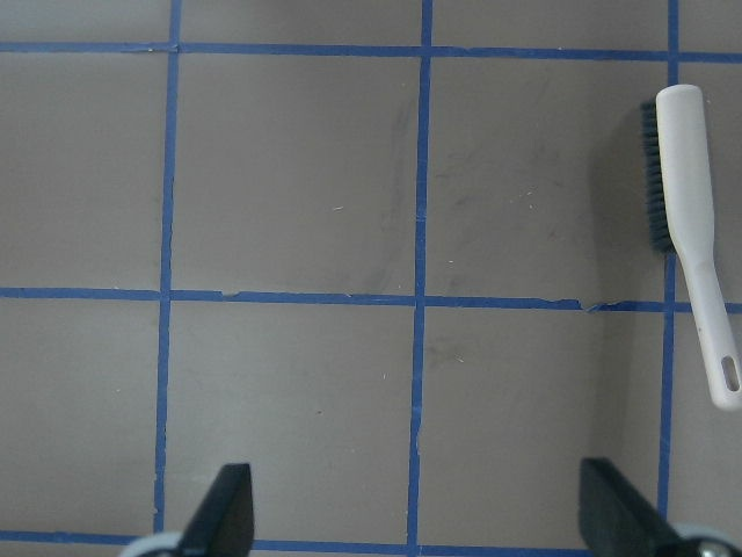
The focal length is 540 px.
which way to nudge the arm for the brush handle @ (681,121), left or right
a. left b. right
b.
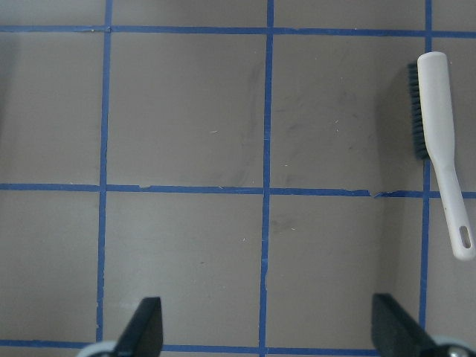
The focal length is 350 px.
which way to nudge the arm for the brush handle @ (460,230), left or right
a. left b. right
b.
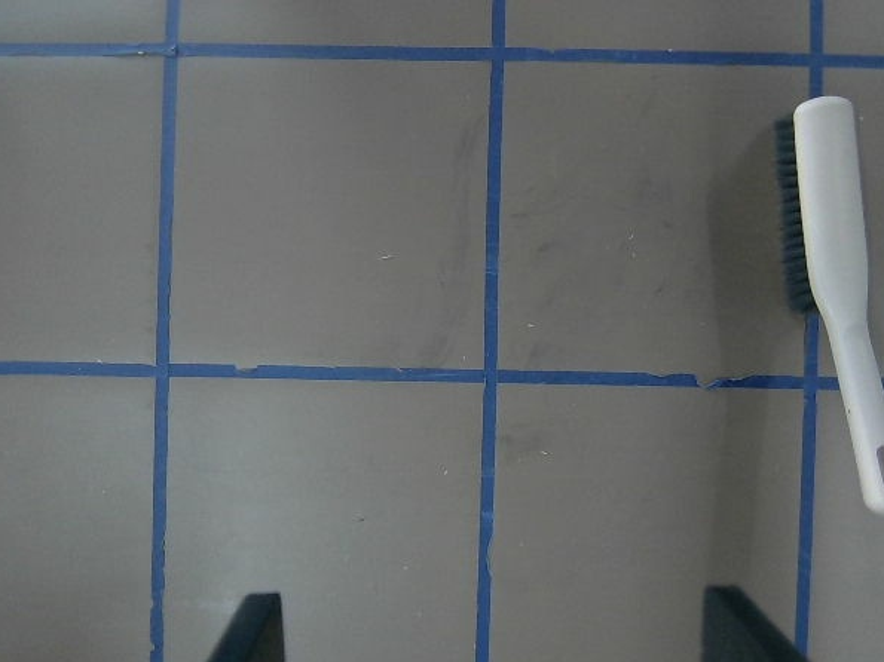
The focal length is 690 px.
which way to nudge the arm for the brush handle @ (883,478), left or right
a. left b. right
b.
